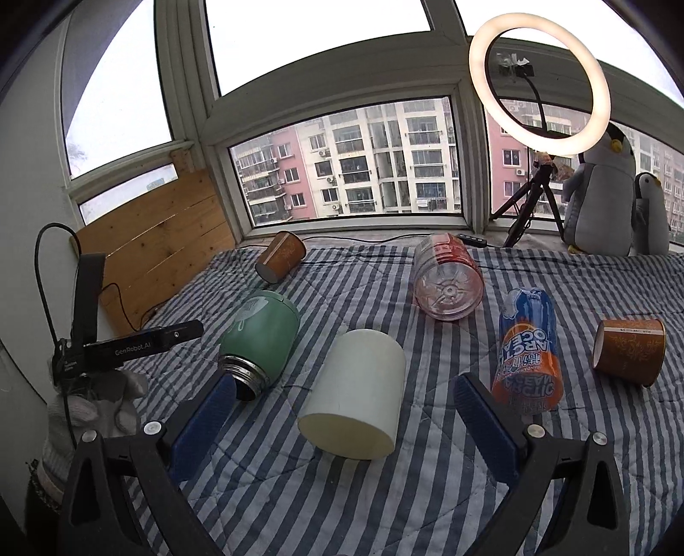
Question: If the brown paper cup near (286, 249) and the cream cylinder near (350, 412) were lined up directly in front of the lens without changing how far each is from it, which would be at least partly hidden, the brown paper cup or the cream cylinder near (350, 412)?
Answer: the brown paper cup

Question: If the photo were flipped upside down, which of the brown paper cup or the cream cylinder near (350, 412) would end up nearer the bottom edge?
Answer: the brown paper cup

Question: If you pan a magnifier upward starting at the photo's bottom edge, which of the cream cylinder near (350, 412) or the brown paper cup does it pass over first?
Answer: the cream cylinder

